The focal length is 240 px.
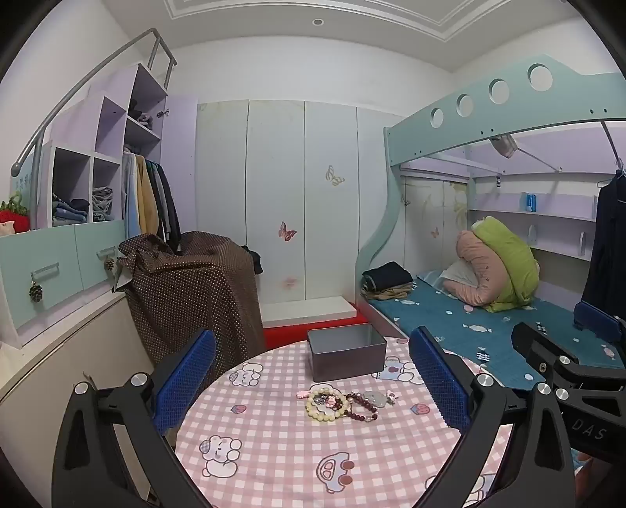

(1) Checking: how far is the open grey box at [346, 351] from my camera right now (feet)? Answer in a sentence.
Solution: Seen from the camera, the open grey box at [346, 351] lies at a depth of 1.4 ft.
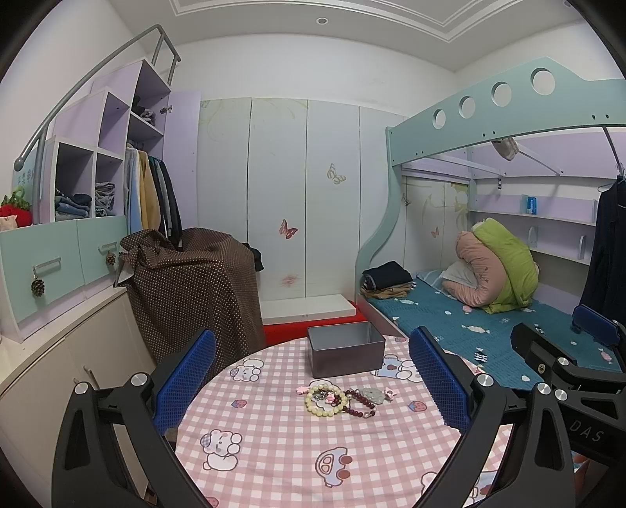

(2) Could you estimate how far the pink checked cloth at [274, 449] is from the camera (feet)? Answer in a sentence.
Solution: From the lens, the pink checked cloth at [274, 449] is about 0.9 ft away.
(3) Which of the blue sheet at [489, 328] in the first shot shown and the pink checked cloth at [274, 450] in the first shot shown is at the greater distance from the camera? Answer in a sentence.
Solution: Of the blue sheet at [489, 328] in the first shot shown and the pink checked cloth at [274, 450] in the first shot shown, the more distant from the viewpoint is the blue sheet.
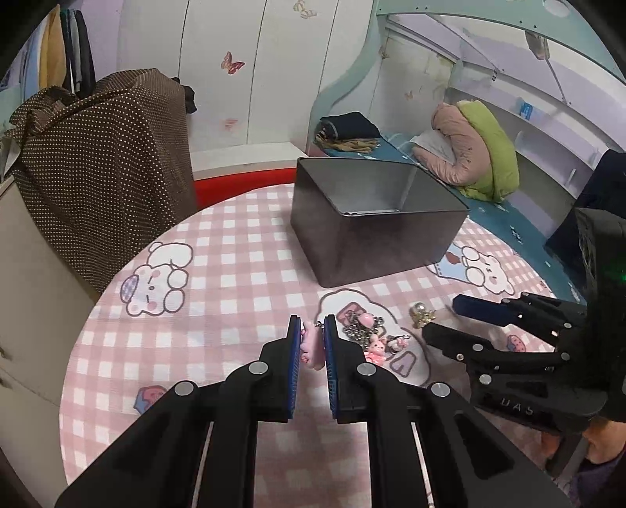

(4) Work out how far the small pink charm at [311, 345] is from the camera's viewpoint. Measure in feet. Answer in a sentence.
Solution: The small pink charm at [311, 345] sits 0.4 ft from the camera.
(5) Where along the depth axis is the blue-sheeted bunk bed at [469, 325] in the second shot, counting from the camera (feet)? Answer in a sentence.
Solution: From the lens, the blue-sheeted bunk bed at [469, 325] in the second shot is about 3.7 ft away.
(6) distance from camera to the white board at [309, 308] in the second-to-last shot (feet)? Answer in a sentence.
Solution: The camera sees the white board at [309, 308] in the second-to-last shot at a depth of 5.2 ft.
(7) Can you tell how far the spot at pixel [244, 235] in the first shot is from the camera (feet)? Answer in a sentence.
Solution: Seen from the camera, the spot at pixel [244, 235] in the first shot lies at a depth of 5.3 ft.
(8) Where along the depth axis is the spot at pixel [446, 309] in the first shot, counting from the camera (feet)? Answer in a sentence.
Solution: The estimated depth of the spot at pixel [446, 309] in the first shot from the camera is 4.4 ft.
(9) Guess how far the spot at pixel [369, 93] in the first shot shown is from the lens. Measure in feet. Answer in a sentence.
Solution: The camera is separated from the spot at pixel [369, 93] in the first shot shown by 5.3 ft.
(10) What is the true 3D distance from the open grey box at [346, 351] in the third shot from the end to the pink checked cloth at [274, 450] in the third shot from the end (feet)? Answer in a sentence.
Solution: In the real scene, the open grey box at [346, 351] in the third shot from the end and the pink checked cloth at [274, 450] in the third shot from the end are separated by 0.7 ft, point to point.
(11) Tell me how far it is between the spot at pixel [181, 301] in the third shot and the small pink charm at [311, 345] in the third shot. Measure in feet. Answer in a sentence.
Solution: Between the spot at pixel [181, 301] in the third shot and the small pink charm at [311, 345] in the third shot, the distance is 0.4 ft.
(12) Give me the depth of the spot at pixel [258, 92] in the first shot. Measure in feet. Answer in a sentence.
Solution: The spot at pixel [258, 92] in the first shot is at a depth of 4.7 ft.
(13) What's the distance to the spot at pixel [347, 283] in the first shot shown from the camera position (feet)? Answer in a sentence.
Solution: The camera is separated from the spot at pixel [347, 283] in the first shot shown by 6.0 ft.
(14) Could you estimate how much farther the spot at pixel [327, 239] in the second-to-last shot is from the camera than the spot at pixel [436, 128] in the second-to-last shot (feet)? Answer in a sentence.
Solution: The depth of the spot at pixel [327, 239] in the second-to-last shot exceeds that of the spot at pixel [436, 128] in the second-to-last shot by 2.2 ft.
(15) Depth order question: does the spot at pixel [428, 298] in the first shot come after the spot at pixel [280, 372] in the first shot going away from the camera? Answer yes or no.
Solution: Yes.
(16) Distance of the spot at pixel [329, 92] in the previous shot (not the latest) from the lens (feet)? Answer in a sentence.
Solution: The photo places the spot at pixel [329, 92] in the previous shot (not the latest) at a depth of 5.1 ft.
